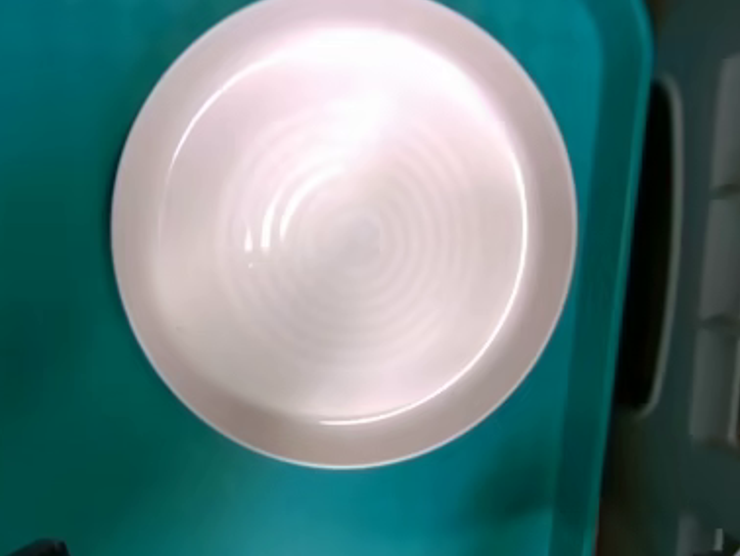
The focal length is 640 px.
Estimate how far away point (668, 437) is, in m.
0.291
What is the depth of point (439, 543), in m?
0.317
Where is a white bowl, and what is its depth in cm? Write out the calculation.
Pixel: (343, 222)
Opposite edges: (112, 231), (574, 231)
Size in pixels = 574 - 112 = 462 px
Physical size: about 19.1 cm
Distance from the camera = focal length * physical size / size in pixels = 640 * 19.1 / 462 = 26.5 cm
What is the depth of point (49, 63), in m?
0.226
